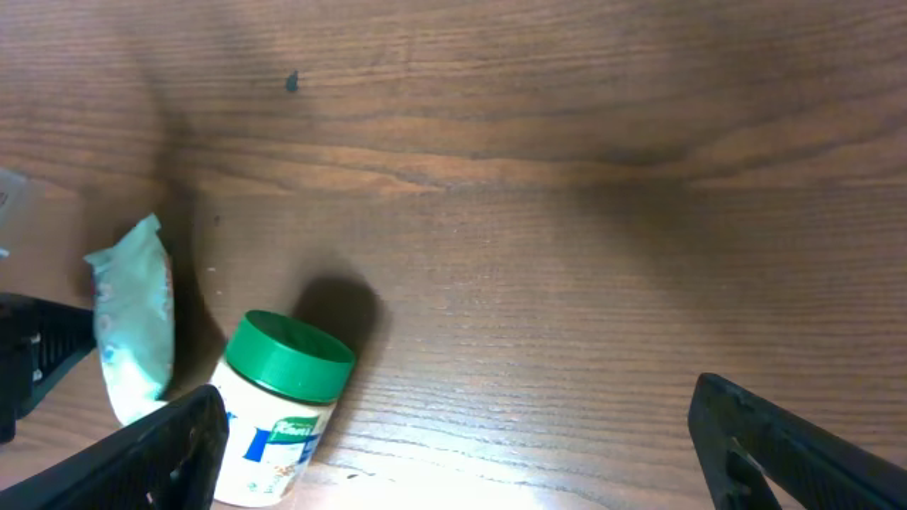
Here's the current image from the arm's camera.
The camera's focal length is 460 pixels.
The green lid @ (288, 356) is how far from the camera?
23 cm from the camera.
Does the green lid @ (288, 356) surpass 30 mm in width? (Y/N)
Y
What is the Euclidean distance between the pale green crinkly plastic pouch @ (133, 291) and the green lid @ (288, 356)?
14 cm
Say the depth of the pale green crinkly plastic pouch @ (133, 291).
It's 29 cm away.
